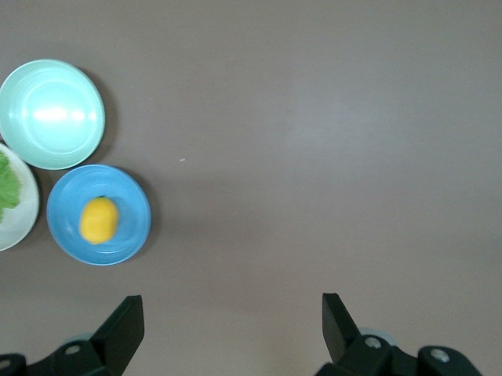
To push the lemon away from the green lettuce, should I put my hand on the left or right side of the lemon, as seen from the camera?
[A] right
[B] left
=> [B]
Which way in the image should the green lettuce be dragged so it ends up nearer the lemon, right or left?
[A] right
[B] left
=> [A]
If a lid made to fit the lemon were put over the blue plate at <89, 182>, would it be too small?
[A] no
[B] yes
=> [B]
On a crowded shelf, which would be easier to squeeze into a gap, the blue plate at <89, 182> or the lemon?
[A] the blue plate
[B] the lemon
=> [B]
